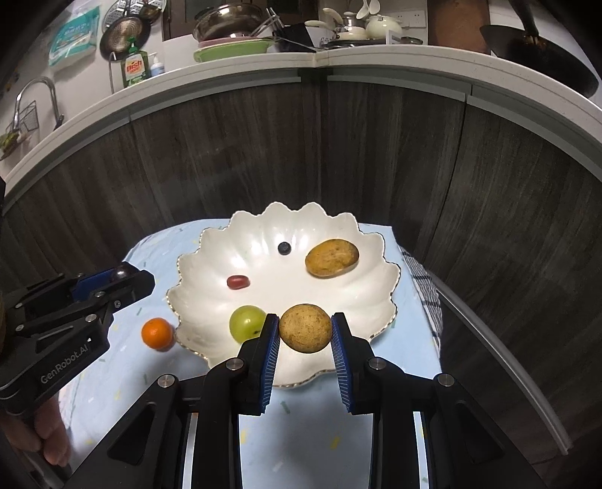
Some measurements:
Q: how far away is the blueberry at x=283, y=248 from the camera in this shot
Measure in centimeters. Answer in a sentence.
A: Measured from the camera, the blueberry at x=283, y=248 is 37 cm away.
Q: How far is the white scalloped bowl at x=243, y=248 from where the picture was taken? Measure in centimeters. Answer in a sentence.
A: Relative to the camera, the white scalloped bowl at x=243, y=248 sits at a depth of 37 cm.
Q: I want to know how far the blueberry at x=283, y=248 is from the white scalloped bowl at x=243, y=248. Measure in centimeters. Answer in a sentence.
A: The distance of the blueberry at x=283, y=248 from the white scalloped bowl at x=243, y=248 is about 6 cm.
